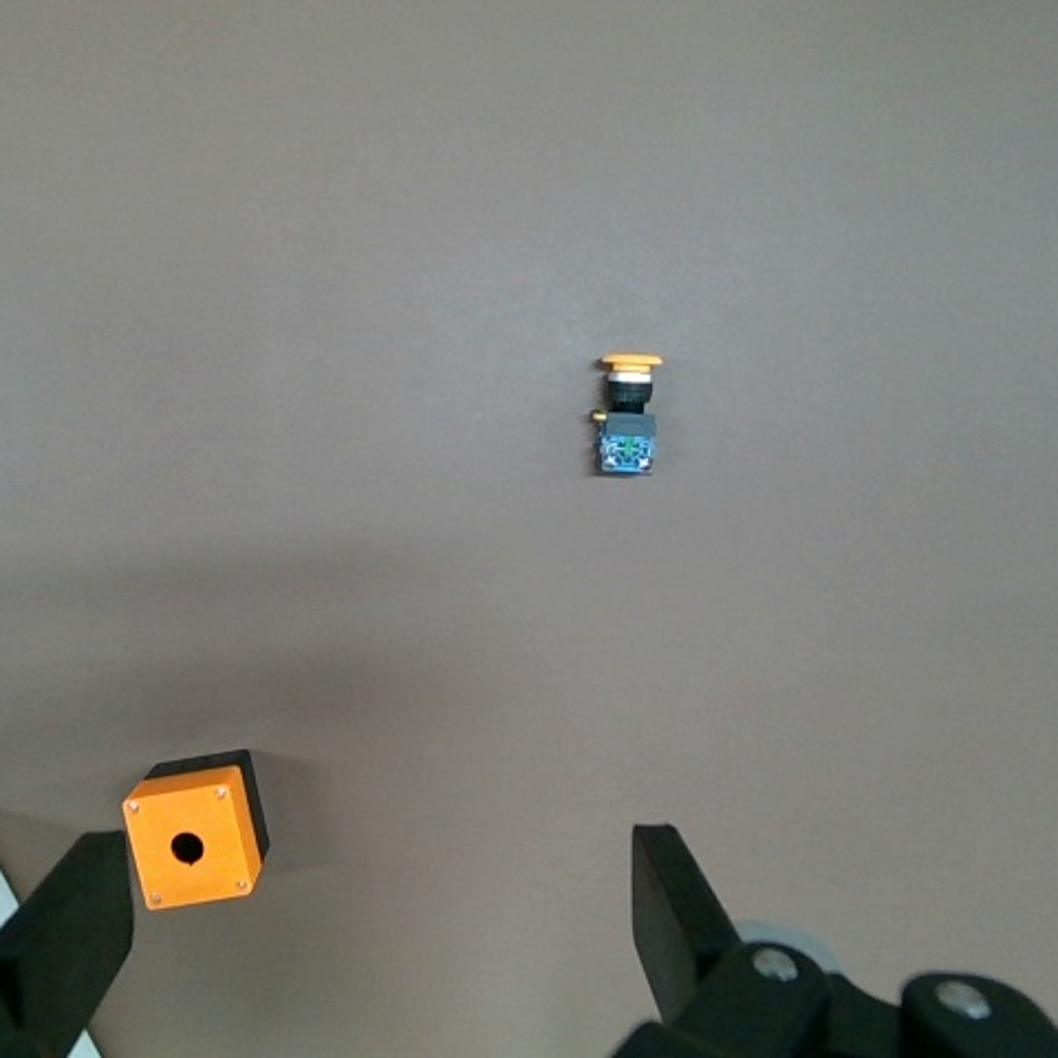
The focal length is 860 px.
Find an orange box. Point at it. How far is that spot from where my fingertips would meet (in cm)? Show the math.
Where the fingertips would meet: pixel (380, 843), depth ≈ 16.4 cm
Orange box: pixel (195, 816), depth ≈ 54.8 cm
Ahead = object depth - fingertip depth = 54.8 - 16.4 = 38.4 cm
Right of the fingertips ≈ -14.5 cm
Down from the fingertips ≈ 12.4 cm
Total distance = √(ahead² + right² + down²) = √(38.4² + (-14.5)² + 12.4²) = 42.9 cm
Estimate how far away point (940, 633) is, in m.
0.590
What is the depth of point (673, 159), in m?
0.552
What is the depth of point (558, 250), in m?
0.561
